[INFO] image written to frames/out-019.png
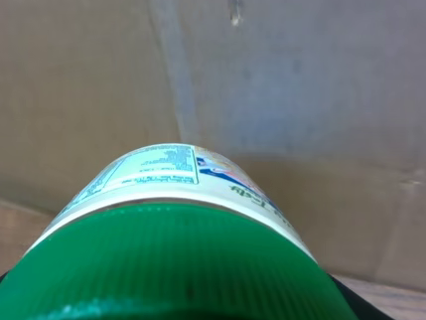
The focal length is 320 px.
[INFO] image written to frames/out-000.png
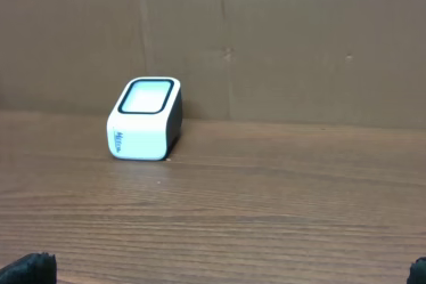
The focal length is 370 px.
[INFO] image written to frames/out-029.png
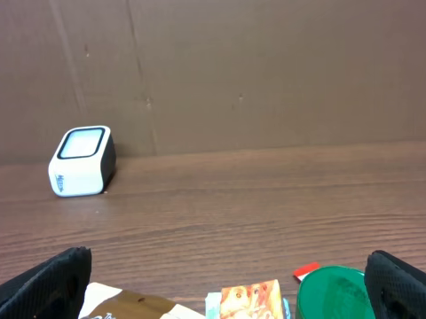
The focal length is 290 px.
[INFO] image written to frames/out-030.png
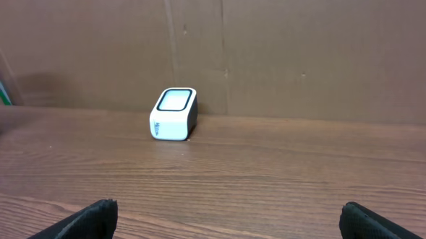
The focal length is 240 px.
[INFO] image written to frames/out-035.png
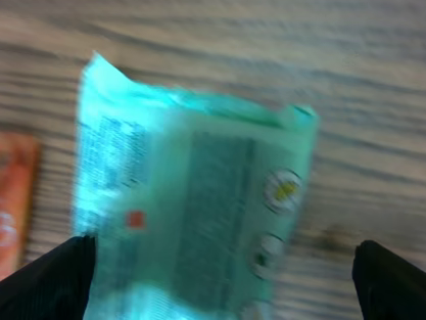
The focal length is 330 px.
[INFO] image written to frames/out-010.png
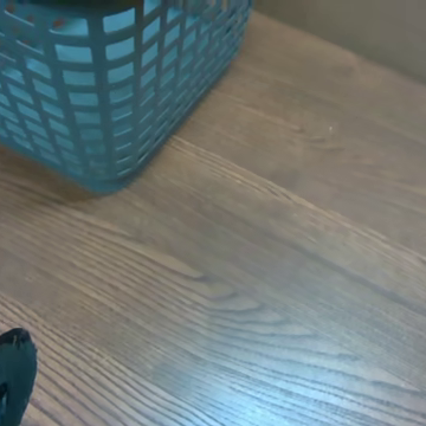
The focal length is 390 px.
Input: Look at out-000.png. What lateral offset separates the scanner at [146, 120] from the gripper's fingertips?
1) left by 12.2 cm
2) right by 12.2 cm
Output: 1)
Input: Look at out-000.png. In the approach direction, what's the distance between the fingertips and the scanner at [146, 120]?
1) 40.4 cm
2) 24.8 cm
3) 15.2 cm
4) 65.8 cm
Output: 1)
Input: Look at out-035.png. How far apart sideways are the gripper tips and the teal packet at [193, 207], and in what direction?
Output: Left by 1.0 cm
